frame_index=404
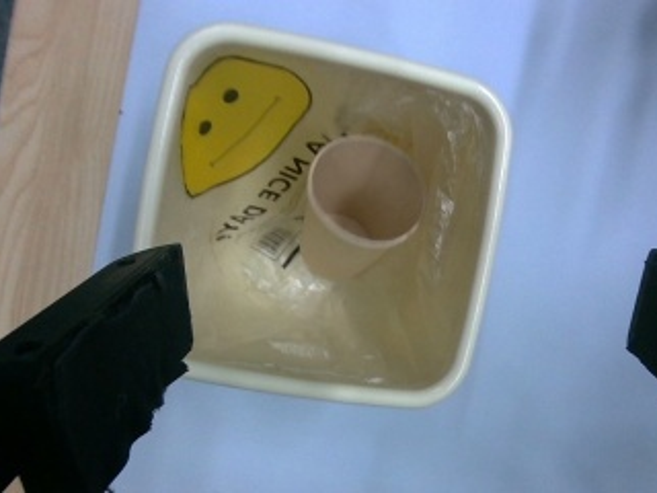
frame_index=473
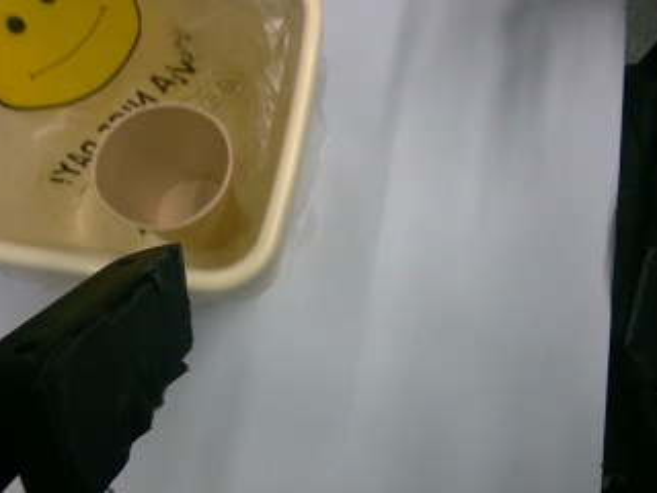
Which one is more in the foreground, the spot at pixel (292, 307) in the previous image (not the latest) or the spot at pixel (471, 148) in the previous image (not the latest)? spot at pixel (471, 148) in the previous image (not the latest)
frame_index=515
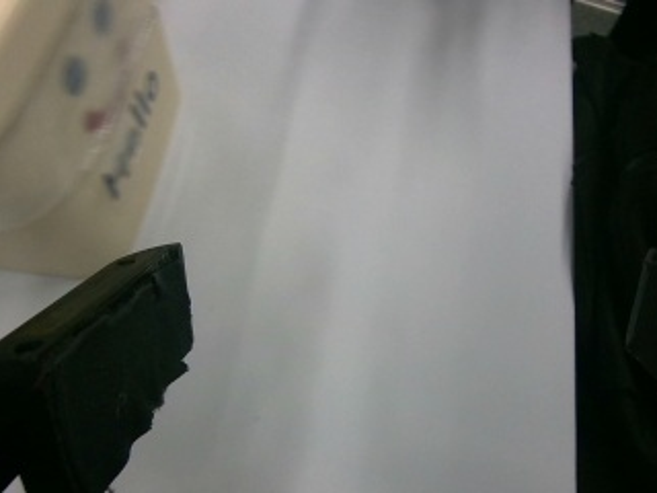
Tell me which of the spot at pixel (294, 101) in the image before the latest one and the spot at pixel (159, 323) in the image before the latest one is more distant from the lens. spot at pixel (294, 101) in the image before the latest one
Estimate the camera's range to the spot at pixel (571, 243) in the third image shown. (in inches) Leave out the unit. 10.8
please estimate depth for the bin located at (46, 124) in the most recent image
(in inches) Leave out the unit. 6.1
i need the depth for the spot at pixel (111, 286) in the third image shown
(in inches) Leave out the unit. 3.0
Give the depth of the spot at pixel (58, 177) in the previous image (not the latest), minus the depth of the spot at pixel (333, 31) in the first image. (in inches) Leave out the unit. -2.4
